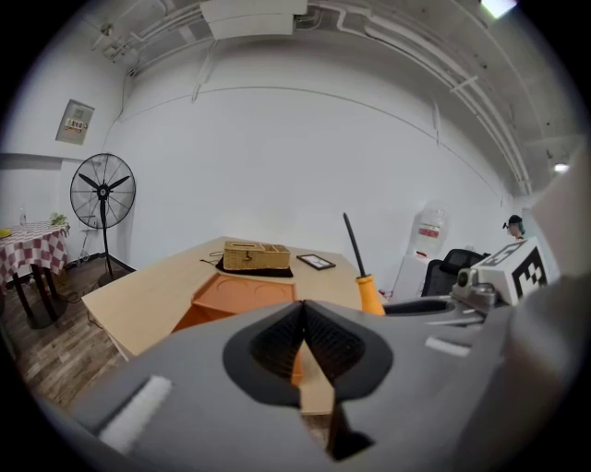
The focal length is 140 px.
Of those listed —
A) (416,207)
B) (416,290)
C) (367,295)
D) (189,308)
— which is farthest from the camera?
(416,207)

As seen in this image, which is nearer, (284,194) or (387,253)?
(284,194)

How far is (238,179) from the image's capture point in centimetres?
98.9

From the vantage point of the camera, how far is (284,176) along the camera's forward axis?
0.99 meters

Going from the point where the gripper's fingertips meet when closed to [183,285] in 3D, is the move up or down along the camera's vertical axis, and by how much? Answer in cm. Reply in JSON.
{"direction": "down", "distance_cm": 11.7}

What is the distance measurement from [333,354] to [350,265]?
2.801 ft

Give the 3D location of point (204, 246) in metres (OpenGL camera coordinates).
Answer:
(-0.567, -0.074, -0.755)

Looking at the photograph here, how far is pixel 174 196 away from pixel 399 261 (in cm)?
216.3

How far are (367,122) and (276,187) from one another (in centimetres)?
96.1

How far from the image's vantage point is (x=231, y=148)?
0.94 m

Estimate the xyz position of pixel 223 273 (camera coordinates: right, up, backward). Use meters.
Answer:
(-0.302, -0.158, -0.512)

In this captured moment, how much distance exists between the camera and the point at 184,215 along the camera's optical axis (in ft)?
3.37

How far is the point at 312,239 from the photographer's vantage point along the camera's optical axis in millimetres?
1079

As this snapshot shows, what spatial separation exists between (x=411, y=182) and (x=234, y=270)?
1500 millimetres

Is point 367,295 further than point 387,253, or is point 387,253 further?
point 387,253

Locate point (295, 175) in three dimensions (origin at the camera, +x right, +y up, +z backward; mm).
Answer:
(-20, 442, -993)

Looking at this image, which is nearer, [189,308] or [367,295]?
[367,295]

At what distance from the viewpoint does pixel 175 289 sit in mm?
343

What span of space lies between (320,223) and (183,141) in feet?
4.75

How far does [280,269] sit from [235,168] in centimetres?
86.2

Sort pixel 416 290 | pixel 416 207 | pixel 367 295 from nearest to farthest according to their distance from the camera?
pixel 367 295
pixel 416 290
pixel 416 207

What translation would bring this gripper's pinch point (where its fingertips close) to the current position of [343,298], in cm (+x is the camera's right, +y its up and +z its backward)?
(16.6, -18.7, -37.3)

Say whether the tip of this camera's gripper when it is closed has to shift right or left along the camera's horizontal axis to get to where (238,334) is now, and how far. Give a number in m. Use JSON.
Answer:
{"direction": "left", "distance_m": 0.036}

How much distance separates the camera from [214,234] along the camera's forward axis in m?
1.06

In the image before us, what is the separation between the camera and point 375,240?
1.09 meters

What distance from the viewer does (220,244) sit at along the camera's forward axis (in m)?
0.85

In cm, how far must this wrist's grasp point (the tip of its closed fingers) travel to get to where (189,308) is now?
28.9
